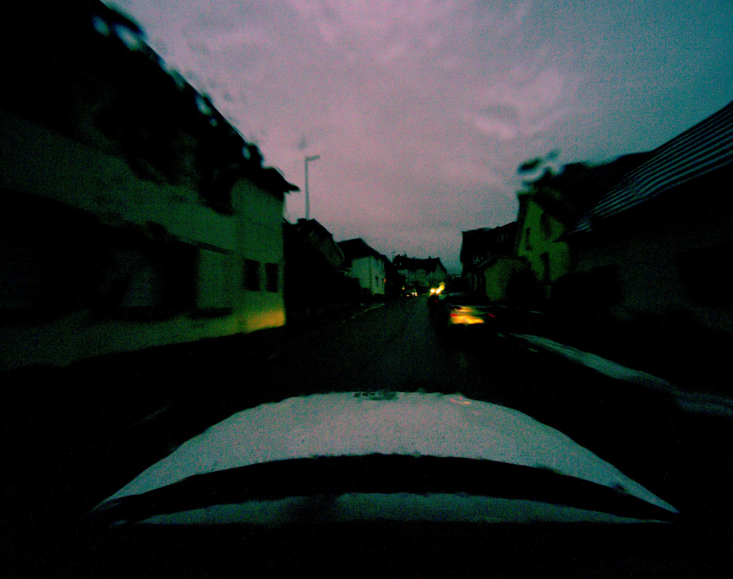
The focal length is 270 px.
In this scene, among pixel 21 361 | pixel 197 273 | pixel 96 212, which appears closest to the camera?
pixel 21 361

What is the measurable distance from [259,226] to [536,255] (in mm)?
16467

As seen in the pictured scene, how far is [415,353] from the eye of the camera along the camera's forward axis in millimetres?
6749

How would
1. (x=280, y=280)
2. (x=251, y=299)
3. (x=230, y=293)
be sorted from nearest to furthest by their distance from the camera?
(x=230, y=293), (x=251, y=299), (x=280, y=280)

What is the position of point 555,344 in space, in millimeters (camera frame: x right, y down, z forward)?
(4674, 1409, 6967)

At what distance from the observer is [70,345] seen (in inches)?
178

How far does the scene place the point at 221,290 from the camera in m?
7.91

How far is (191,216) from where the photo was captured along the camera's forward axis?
6.95 metres

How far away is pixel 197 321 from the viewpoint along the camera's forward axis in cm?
701

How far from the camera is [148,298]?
6.02 metres

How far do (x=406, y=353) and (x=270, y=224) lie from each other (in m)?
7.25

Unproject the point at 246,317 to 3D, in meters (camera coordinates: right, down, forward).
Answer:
(-4.07, 0.95, 8.93)

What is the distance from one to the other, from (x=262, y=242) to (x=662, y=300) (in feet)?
38.1

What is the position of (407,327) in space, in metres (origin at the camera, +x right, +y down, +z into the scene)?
(1.50, 1.64, 11.51)

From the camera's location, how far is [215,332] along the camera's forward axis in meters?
7.64

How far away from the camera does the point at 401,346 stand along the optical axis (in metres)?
7.52

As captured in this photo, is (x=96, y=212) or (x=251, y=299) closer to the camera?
(x=96, y=212)

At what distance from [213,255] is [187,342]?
243cm

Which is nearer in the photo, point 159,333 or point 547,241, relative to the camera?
point 159,333

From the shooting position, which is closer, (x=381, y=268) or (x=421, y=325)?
(x=421, y=325)

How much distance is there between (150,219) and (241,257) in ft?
9.61

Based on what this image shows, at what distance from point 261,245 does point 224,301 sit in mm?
2712

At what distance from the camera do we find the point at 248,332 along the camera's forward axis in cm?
904
